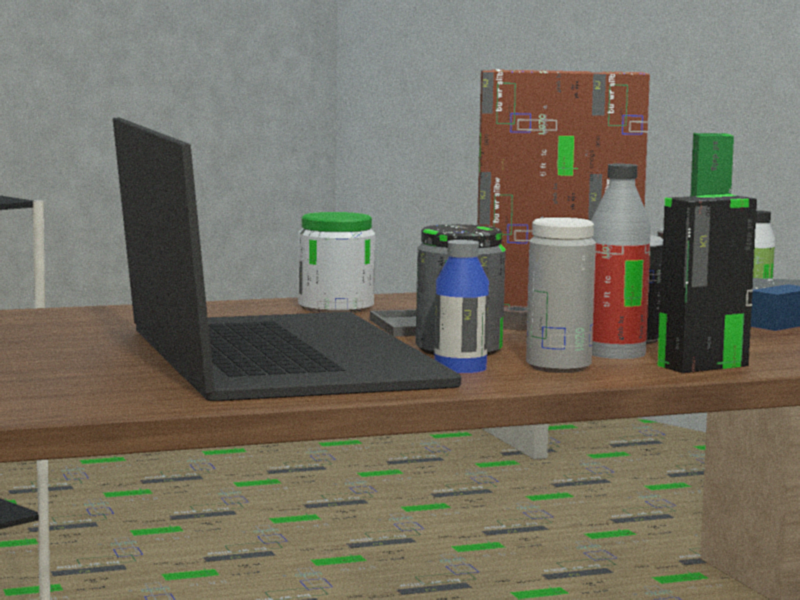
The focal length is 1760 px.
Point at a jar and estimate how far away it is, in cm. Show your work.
Pixel: (336, 262)
Edge pixels: (336, 212), (336, 311)
Size in the image = 311 - 212 = 99 px
True size ≈ 11.4 cm
Distance = focal length · true size / size in the image = 1760 · 11.4 / 99 = 202.7 cm
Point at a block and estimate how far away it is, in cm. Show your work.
Pixel: (776, 307)
Edge pixels: (775, 286), (775, 330)
Size in the image = 330 - 286 = 44 px
True size ≈ 5.1 cm
Distance = focal length · true size / size in the image = 1760 · 5.1 / 44 = 204.0 cm
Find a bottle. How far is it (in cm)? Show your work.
Pixel: (462, 310)
Edge pixels: (460, 372), (463, 240)
Size in the image = √((463 - 460)² + (372 - 240)²) = 132 px
True size ≈ 12.7 cm
Distance = focal length · true size / size in the image = 1760 · 12.7 / 132 = 169.3 cm
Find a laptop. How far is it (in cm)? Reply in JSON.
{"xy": [237, 341], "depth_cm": 176.9}
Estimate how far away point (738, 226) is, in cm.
171.9
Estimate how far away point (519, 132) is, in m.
1.939
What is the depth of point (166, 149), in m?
1.578
